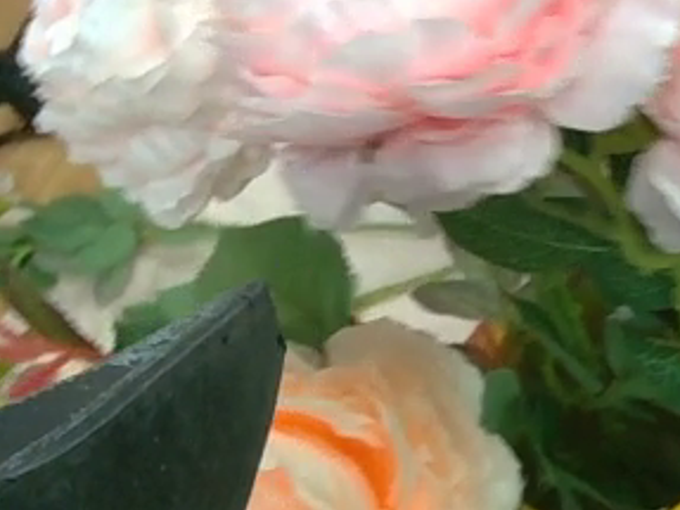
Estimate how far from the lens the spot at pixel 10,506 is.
3.4 in
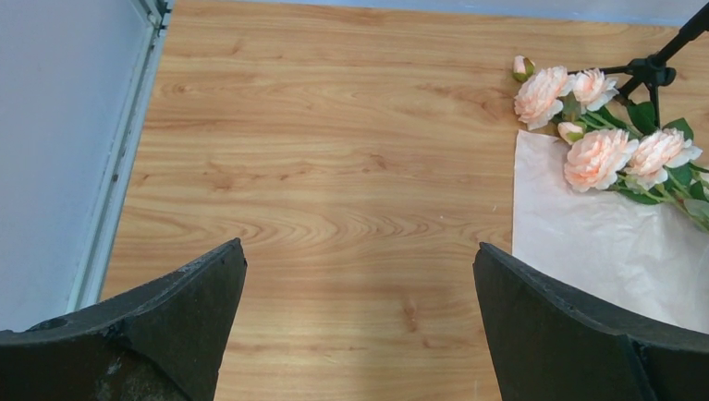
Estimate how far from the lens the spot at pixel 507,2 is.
21.8 in
